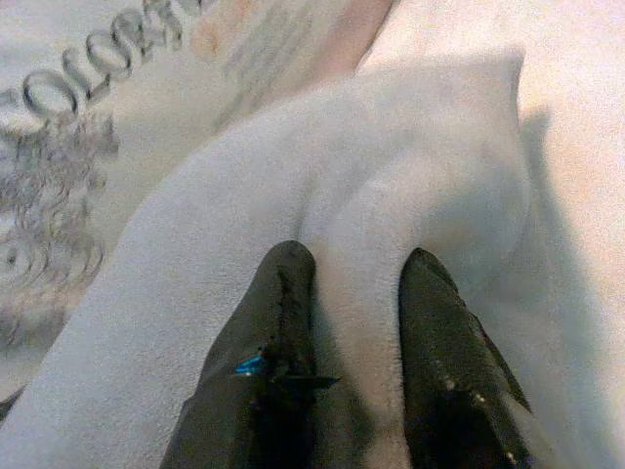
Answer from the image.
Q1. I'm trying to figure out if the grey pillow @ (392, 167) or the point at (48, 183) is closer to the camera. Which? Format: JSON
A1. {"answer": "grey pillow @ (392, 167)"}

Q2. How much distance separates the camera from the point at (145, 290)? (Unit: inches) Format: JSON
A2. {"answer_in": 4.5}

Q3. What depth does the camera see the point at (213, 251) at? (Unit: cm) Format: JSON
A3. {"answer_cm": 11.7}

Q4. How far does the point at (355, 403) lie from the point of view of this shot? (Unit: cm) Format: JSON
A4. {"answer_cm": 6.8}

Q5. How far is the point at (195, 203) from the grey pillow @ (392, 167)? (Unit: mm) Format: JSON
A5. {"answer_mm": 65}

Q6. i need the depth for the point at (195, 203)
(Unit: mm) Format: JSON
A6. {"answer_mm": 131}

